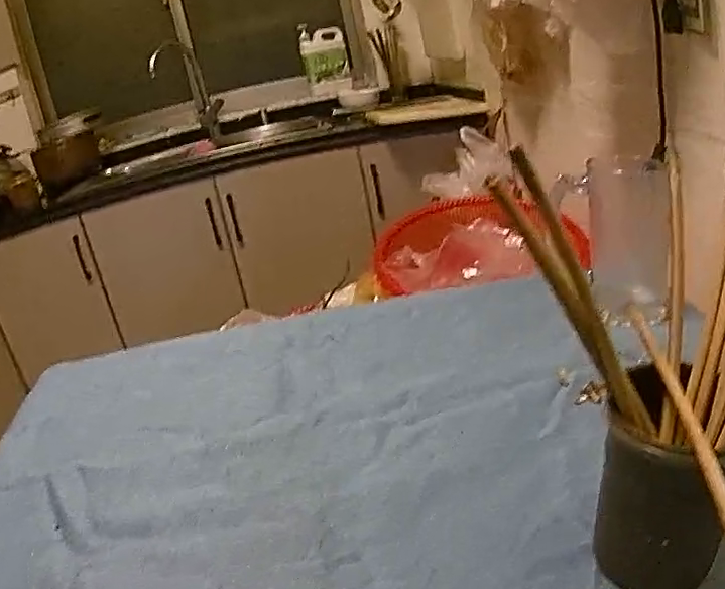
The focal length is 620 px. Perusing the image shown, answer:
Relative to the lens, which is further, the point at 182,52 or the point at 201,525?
the point at 182,52

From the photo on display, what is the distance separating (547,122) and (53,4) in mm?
1698

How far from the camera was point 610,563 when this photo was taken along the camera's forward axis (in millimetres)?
288

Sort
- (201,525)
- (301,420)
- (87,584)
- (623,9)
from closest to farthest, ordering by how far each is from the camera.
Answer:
(87,584)
(201,525)
(301,420)
(623,9)

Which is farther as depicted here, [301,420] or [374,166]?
[374,166]

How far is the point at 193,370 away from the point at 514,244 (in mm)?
544

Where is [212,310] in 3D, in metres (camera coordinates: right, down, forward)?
(-0.403, 0.037, 1.637)

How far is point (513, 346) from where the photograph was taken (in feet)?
1.780

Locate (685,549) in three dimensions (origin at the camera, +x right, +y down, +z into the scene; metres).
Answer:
(0.164, 0.115, 0.257)

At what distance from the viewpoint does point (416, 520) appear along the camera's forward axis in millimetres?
354

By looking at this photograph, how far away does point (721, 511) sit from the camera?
0.193m

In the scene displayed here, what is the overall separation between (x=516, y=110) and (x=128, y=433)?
1.122m

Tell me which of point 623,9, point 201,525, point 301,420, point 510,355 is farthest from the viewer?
point 623,9

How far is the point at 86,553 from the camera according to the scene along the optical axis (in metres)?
0.353

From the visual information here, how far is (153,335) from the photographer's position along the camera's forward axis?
164.6 cm

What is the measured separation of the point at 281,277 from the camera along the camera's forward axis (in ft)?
5.329

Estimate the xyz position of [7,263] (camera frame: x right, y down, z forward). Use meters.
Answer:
(-0.956, -0.124, 1.497)

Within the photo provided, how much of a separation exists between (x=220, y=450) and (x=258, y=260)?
1180mm

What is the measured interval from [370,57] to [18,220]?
47.30 inches

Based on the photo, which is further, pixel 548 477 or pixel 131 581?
pixel 548 477

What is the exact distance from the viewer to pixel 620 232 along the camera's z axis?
534mm

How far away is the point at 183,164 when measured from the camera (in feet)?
4.936

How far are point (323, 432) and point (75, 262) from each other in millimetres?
1317
